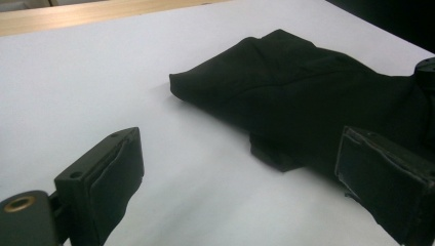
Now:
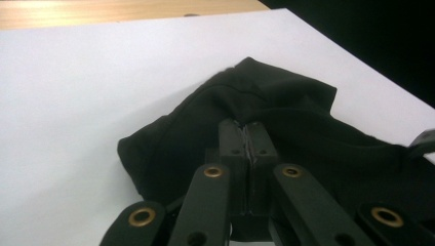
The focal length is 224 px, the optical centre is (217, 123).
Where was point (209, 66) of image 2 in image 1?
[228, 46]
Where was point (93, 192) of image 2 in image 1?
hidden
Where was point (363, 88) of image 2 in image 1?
[389, 58]
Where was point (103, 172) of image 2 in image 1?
hidden
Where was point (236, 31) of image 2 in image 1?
[252, 13]
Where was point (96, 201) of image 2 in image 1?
hidden
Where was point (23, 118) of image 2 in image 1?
[68, 97]
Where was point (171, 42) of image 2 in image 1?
[190, 28]
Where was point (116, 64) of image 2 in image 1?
[142, 49]
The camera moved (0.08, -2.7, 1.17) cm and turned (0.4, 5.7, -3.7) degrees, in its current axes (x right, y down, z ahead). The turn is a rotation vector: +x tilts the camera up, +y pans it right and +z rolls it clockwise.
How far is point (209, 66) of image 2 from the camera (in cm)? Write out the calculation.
In image 1: (228, 46)
Lens distortion: small
With the camera's turn undone = (228, 46) rotated by (-0.4, -5.7, 3.7) degrees = (211, 48)
Parallax in y = 48 - 66 = -18 px
Pixels from centre = 48 - 123 = -75 px
Depth = (focal length * move down - pixels from centre * move ahead) / parallax = (224 * (-2.7) - (-75) * 1.17) / (-18) = (-604.8 - (-87.75)) / (-18) = -517.05 / (-18) = 28.7 cm
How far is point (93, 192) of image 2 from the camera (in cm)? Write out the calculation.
In image 1: hidden, so can't triangulate
Depth: about 15.2 cm
